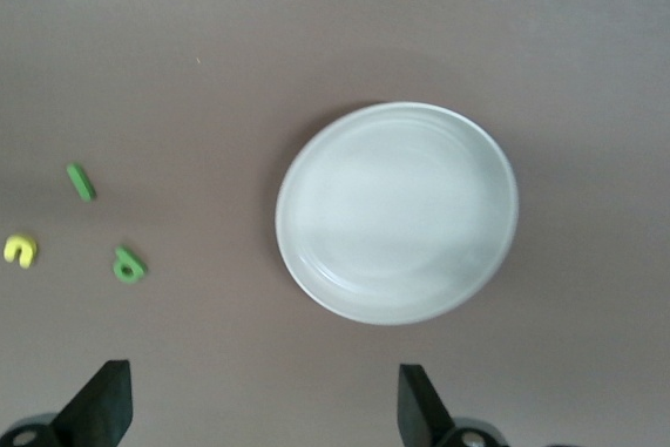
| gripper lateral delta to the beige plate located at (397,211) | right by 99 mm |
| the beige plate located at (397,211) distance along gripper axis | 237 mm |
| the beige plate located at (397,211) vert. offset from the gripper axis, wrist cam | up by 29 mm |
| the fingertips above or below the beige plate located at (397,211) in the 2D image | below |
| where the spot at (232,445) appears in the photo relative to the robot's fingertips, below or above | below |
